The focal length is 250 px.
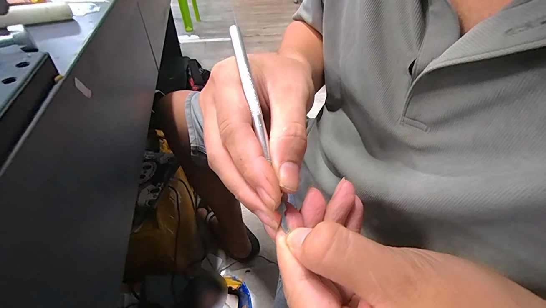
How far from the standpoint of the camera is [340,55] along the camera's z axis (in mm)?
289

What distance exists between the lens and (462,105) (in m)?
0.17

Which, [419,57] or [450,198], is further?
[419,57]

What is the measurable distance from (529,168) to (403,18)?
130 mm

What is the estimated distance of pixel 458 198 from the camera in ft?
0.51

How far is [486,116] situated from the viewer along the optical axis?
0.525 ft

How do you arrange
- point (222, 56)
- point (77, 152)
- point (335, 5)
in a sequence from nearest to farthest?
point (335, 5) < point (77, 152) < point (222, 56)

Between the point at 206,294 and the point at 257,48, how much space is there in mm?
1674

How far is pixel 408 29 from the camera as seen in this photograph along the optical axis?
0.19m

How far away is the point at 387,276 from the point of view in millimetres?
102

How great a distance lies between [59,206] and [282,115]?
0.40 meters

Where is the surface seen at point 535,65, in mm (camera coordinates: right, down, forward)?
(138, -46, 132)

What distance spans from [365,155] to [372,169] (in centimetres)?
2.8

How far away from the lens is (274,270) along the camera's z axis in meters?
0.82

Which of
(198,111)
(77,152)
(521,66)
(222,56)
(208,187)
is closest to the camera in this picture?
(521,66)

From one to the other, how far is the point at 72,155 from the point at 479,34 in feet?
1.49

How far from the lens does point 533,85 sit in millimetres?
135

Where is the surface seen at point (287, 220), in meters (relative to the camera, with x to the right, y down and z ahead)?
(0.009, 0.039, 0.150)

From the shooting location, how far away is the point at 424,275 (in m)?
0.10

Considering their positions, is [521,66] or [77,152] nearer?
[521,66]

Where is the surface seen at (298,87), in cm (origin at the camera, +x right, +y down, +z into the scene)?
(1.7, -4.5, 17.1)

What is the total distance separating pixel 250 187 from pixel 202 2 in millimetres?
2564
